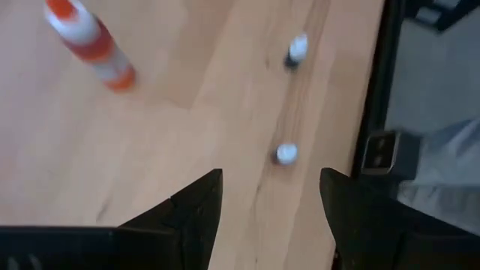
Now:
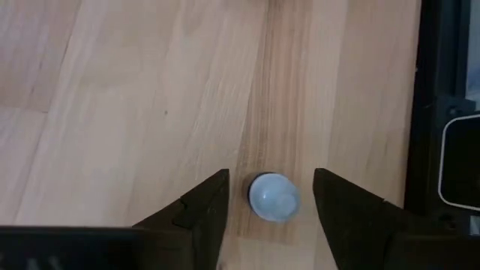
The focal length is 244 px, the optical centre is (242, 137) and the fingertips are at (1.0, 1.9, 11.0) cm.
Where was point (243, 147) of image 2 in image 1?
[275, 131]
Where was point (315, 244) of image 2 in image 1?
[303, 179]
